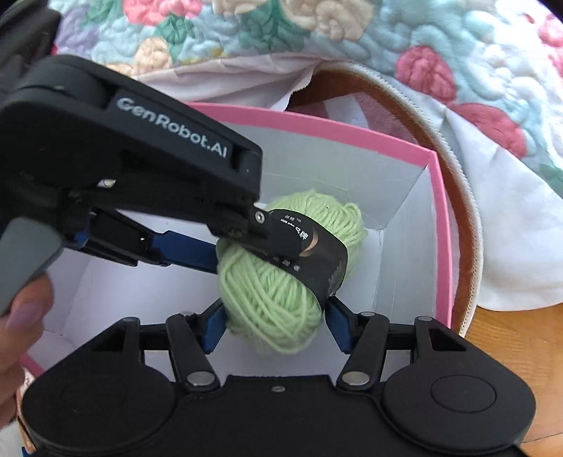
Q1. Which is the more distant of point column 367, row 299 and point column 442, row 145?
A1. Point column 367, row 299 is the more distant one.

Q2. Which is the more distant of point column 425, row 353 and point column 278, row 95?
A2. Point column 278, row 95 is the more distant one.

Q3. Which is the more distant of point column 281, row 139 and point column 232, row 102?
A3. Point column 232, row 102 is the more distant one.

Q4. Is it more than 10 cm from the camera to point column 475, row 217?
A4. Yes

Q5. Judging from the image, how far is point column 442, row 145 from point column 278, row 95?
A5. That's roughly 16.7 cm.

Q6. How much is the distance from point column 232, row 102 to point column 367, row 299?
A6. It's about 24.1 cm.

